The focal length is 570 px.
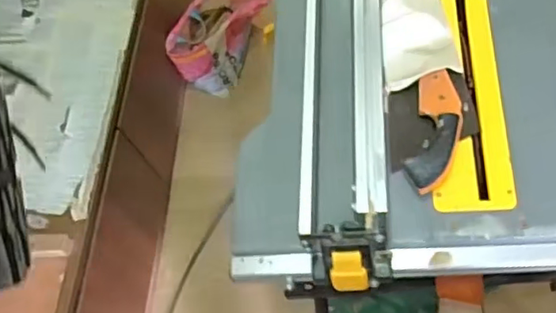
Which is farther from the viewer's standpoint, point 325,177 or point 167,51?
point 167,51

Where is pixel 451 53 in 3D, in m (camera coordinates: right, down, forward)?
(0.216, -0.129, 0.687)

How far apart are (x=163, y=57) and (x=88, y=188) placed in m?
0.493

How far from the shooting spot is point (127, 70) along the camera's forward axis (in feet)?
4.495

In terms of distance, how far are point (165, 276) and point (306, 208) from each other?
1.024 m

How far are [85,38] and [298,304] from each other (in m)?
0.788

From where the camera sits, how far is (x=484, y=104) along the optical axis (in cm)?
65.8

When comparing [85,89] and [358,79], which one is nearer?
[358,79]

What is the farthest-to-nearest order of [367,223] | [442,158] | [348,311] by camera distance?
[348,311] → [442,158] → [367,223]

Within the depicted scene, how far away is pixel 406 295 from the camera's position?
1.168 metres

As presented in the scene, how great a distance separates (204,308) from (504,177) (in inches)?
39.76

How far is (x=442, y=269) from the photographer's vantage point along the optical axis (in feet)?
2.492

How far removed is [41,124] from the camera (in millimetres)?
1303

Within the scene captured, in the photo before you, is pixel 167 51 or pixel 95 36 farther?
pixel 167 51

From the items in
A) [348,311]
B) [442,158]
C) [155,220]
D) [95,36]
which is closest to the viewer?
[442,158]

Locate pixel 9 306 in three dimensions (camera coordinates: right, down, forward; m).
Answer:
(-0.456, 0.262, 1.096)

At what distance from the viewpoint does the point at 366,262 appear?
22.51 inches

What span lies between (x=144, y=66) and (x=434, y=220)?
1.075m

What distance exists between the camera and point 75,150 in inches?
50.25

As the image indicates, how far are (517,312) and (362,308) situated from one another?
0.470m

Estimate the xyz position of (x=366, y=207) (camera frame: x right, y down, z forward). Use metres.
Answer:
(0.086, 0.049, 0.547)

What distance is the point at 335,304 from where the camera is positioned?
129.5cm

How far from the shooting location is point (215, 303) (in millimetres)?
1454
